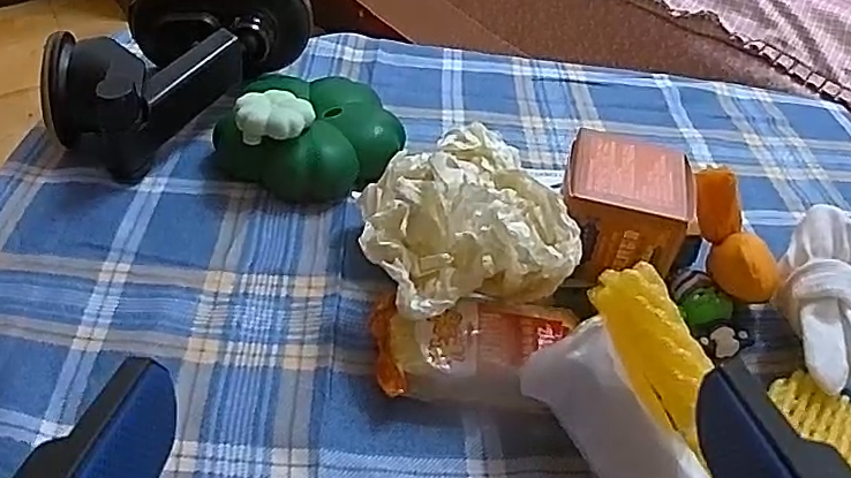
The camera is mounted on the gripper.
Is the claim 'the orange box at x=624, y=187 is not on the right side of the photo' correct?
no
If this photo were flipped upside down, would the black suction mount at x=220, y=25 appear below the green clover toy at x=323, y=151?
yes
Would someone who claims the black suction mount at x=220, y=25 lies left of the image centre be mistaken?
no
